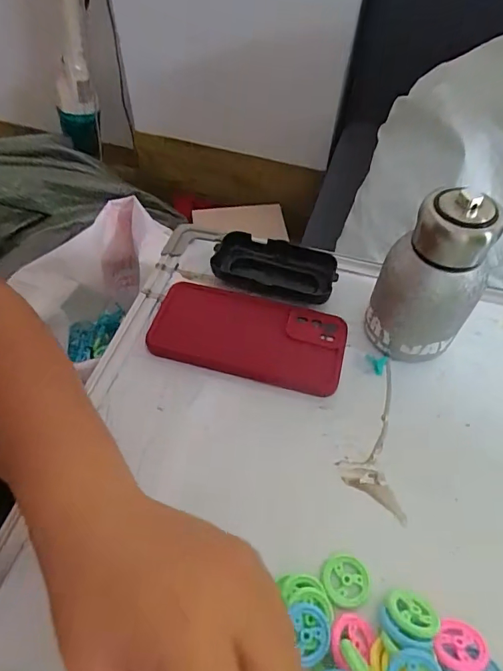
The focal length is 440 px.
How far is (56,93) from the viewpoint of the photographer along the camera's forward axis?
3.781ft

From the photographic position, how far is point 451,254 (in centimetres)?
29.2

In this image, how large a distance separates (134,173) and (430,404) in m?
1.208

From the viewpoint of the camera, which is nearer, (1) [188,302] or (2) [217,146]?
(1) [188,302]

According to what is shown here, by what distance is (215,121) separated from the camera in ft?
3.502

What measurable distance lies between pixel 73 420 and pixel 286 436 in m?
0.155

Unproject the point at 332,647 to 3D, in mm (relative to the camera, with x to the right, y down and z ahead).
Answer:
(45, 173, 244)

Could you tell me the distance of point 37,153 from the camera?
114.4cm

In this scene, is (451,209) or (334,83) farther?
(334,83)

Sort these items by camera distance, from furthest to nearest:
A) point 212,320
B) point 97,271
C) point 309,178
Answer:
point 309,178 → point 97,271 → point 212,320

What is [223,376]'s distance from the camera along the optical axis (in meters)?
0.362

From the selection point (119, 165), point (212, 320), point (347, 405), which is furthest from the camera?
point (119, 165)

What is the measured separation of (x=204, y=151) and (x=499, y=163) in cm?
72.4

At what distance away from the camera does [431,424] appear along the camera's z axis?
1.268 ft

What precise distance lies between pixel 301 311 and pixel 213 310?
77 millimetres

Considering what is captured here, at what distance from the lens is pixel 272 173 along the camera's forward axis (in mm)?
1080

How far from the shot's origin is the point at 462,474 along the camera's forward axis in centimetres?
38.6

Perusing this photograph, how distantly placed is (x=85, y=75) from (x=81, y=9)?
17.5 centimetres

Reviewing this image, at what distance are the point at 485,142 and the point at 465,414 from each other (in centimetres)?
40.1

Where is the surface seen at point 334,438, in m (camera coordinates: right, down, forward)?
(0.062, 0.077, 0.331)

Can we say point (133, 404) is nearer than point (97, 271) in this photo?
Yes

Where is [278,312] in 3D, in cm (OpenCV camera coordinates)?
(2.4, -2.0, 38.9)

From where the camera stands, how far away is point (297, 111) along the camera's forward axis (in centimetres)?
96.7
